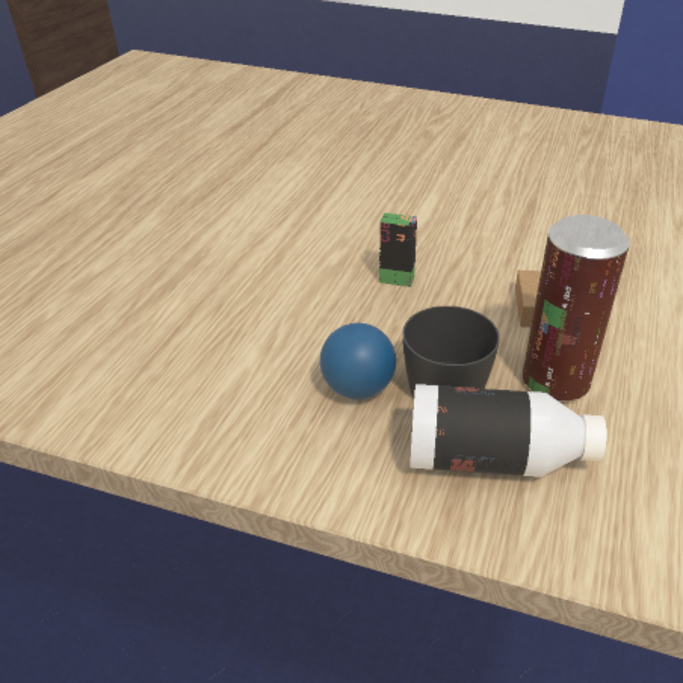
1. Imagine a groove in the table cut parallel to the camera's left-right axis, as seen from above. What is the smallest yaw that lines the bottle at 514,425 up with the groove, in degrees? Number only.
8
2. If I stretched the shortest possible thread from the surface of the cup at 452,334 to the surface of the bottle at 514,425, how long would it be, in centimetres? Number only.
1
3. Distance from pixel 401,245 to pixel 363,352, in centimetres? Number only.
16
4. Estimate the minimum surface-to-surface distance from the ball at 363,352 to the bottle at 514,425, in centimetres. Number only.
3
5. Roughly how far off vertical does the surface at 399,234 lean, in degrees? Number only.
0
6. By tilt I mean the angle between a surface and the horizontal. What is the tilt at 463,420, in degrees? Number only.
34
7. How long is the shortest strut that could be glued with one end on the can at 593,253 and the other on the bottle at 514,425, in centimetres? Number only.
3
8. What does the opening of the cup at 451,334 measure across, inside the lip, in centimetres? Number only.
7
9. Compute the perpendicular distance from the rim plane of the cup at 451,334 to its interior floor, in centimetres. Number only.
5
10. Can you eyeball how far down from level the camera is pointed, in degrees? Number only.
39
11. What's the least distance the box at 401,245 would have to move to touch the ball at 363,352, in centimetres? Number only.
12
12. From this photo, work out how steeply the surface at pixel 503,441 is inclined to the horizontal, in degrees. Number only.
58
